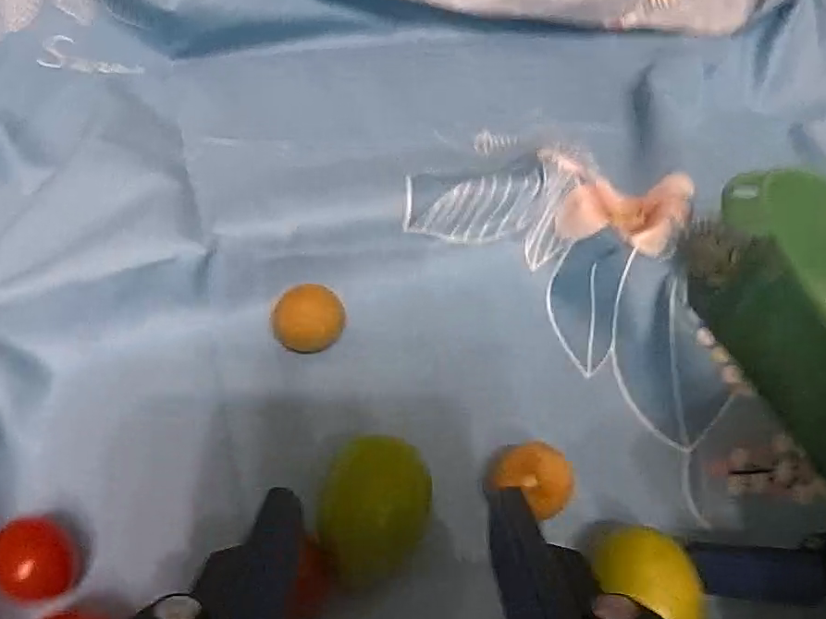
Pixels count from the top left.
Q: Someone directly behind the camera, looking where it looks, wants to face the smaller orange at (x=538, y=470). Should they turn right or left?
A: Right.
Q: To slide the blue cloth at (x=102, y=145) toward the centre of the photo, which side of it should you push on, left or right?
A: Left.
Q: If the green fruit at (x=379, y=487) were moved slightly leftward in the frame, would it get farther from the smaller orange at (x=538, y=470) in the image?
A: Yes.
